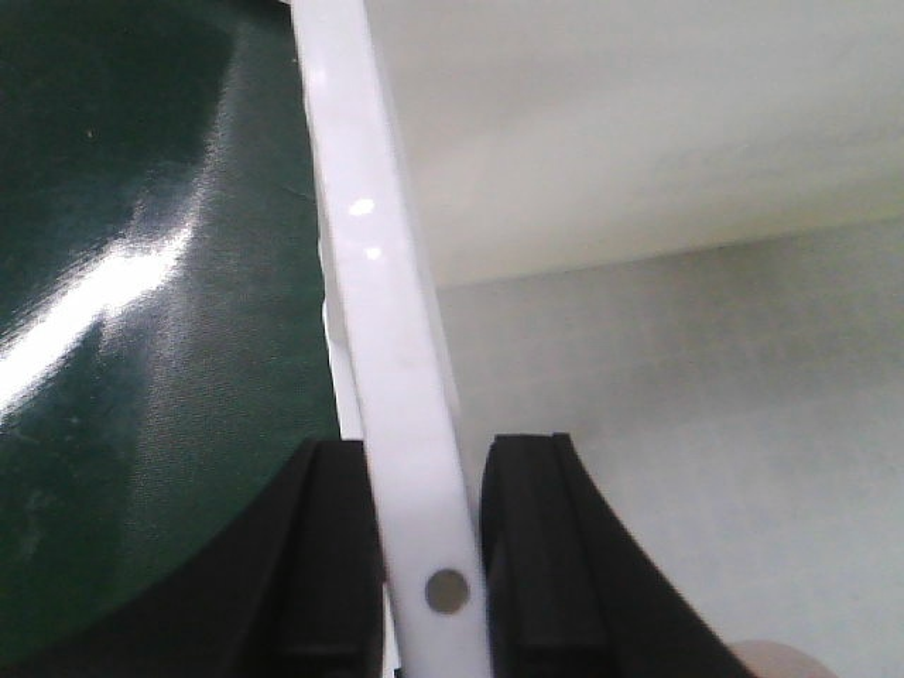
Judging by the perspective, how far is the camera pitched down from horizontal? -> 68 degrees
